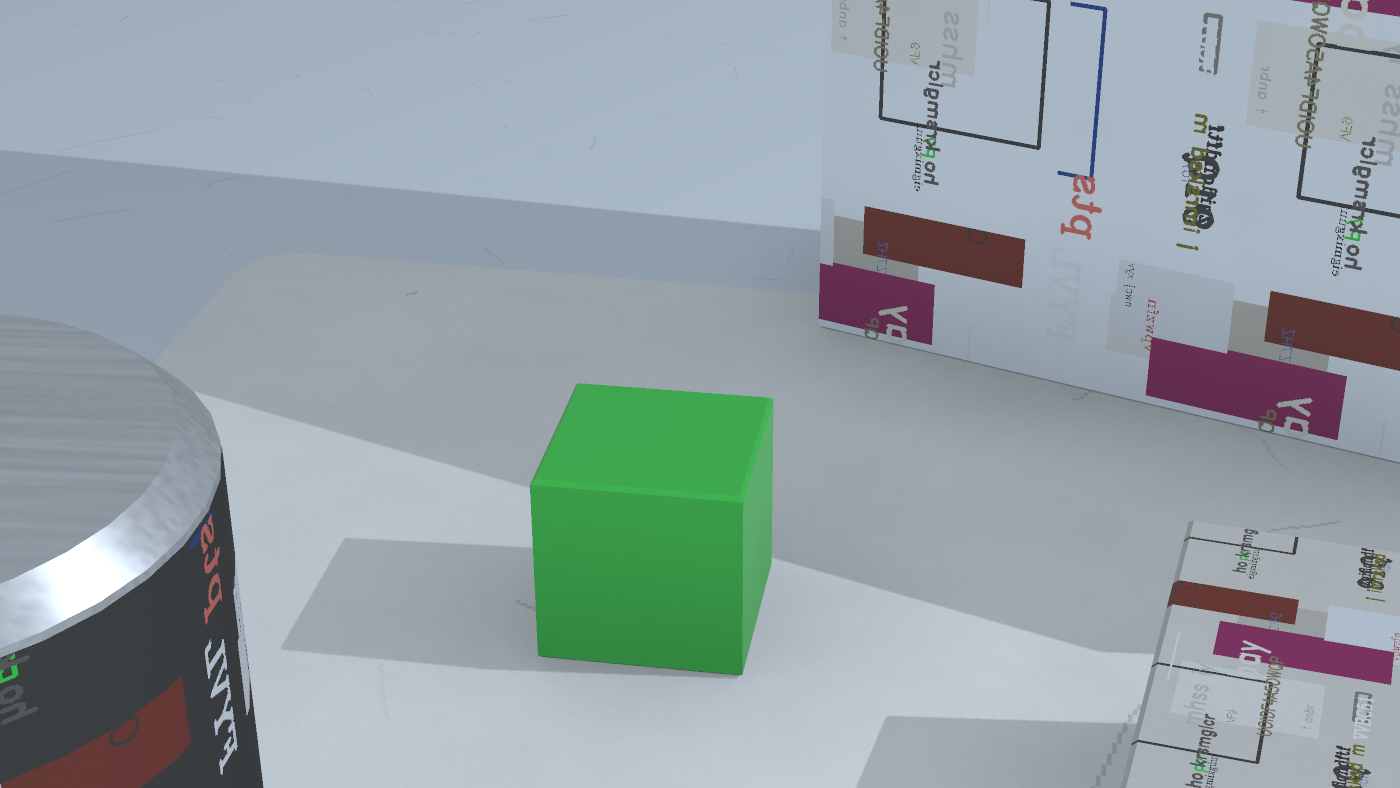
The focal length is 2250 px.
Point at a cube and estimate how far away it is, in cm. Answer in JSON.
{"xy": [653, 528], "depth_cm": 37.0}
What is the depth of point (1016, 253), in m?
0.466
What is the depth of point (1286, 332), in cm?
44.3
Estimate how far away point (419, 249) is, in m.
0.537
